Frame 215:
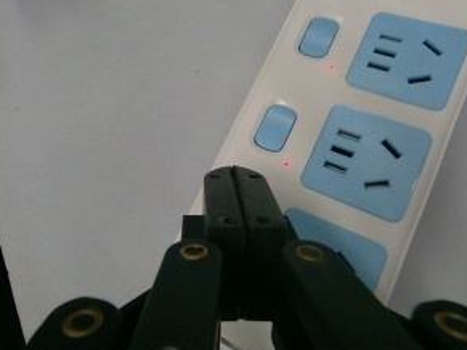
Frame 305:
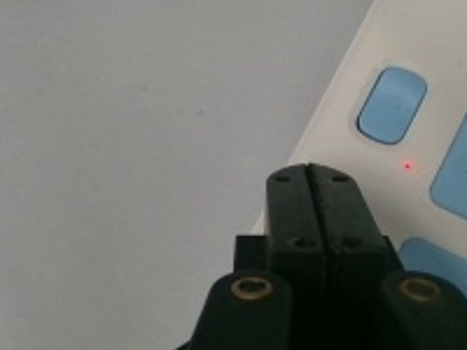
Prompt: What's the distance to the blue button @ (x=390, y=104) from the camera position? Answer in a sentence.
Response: In camera coordinates, the blue button @ (x=390, y=104) has a depth of 11.5 cm.

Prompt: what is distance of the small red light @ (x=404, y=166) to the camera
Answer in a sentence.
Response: Measured from the camera, the small red light @ (x=404, y=166) is 11.2 cm away.

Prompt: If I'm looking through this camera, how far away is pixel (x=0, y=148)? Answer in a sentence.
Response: From the lens, pixel (x=0, y=148) is about 17.8 cm away.

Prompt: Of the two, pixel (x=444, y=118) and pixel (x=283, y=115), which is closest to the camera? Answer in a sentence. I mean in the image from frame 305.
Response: Looking at pixel (x=444, y=118) and pixel (x=283, y=115), what sits nearer the lens is pixel (x=444, y=118).

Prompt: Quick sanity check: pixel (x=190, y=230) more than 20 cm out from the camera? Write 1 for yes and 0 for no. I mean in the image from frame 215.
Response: 0

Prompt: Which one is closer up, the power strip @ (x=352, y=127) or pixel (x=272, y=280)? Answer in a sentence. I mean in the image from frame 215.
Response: Between the power strip @ (x=352, y=127) and pixel (x=272, y=280), the one more in the foreground is pixel (x=272, y=280).

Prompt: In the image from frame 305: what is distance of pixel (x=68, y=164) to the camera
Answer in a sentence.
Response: Pixel (x=68, y=164) sits 16.9 cm from the camera.

